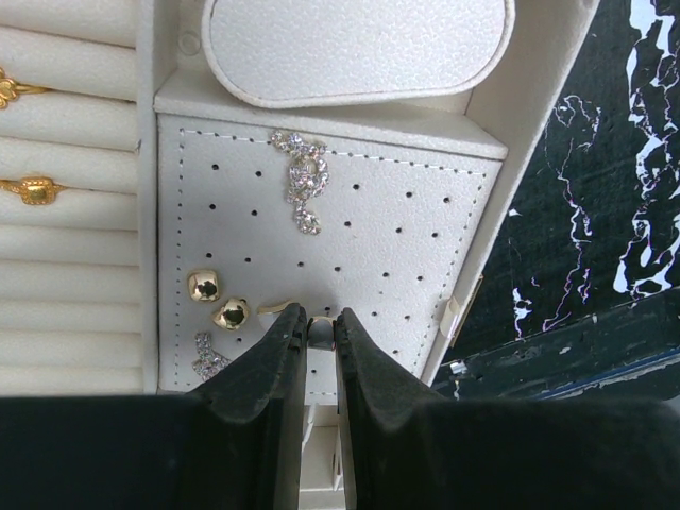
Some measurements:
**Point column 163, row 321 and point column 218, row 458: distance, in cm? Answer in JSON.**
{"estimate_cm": 12}

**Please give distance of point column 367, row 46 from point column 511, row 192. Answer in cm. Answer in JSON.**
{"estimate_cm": 6}

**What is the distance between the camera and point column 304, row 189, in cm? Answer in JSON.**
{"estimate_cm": 13}

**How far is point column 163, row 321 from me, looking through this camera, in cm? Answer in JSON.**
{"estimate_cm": 15}

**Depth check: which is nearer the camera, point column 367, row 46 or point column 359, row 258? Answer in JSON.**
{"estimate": "point column 367, row 46"}

